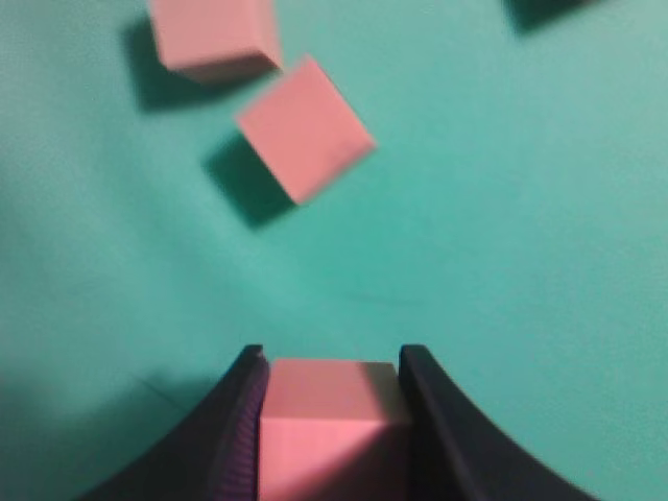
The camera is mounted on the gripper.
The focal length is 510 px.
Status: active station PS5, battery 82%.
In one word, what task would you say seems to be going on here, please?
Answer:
Picking
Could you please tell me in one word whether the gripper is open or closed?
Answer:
Closed
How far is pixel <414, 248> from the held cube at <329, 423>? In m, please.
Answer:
about 0.09m
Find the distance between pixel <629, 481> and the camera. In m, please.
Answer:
about 0.18m
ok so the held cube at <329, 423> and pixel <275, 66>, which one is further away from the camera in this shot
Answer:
pixel <275, 66>
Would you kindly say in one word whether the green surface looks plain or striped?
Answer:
Plain
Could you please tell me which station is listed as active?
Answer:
The active station is PS5.
